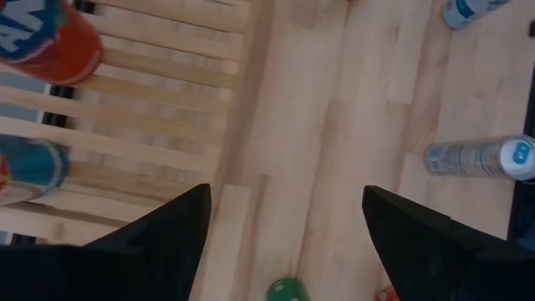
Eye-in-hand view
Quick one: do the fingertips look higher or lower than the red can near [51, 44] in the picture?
lower

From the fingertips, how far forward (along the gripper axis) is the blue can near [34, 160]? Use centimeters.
8.9

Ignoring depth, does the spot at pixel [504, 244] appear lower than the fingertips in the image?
yes

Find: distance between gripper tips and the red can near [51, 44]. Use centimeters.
20.0

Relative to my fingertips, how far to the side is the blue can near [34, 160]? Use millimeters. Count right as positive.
-186

